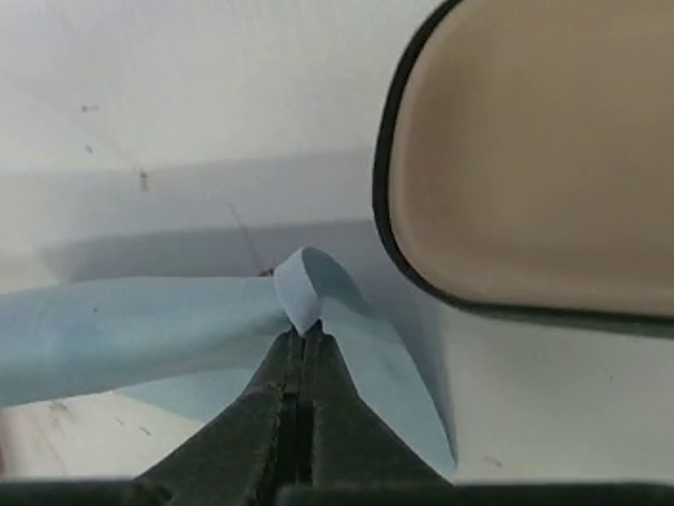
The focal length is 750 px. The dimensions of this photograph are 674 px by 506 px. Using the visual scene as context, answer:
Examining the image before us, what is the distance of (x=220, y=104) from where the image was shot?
0.588 feet

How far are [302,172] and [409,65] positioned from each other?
54 mm

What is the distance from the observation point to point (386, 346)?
0.545ft

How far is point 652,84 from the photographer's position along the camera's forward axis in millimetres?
127

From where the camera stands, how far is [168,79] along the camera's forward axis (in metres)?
0.18

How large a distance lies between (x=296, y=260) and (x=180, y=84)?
0.06 metres

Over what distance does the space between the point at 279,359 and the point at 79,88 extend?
0.12m

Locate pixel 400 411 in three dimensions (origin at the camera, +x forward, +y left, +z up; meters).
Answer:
(0.181, -0.015, -0.038)

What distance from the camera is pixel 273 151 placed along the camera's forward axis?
177mm

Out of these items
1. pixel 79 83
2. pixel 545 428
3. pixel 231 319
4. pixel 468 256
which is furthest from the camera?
pixel 79 83

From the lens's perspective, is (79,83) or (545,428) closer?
(545,428)

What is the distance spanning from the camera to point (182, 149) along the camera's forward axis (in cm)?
19.3

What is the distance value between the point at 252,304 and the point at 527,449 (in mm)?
78

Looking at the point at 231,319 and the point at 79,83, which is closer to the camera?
the point at 231,319

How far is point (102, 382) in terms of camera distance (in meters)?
0.17

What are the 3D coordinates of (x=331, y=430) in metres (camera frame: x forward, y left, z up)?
(0.094, 0.001, -0.022)

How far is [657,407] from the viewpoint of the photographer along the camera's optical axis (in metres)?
0.16

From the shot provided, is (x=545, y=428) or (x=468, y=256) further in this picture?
(x=545, y=428)

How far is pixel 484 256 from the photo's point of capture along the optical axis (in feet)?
0.38

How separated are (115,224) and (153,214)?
0.058 ft

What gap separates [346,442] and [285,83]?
0.10m

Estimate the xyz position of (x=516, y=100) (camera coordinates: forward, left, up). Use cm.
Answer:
(13.7, -3.3, 2.8)

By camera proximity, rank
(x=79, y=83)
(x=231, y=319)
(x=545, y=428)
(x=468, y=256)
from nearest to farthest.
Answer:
(x=468, y=256), (x=231, y=319), (x=545, y=428), (x=79, y=83)
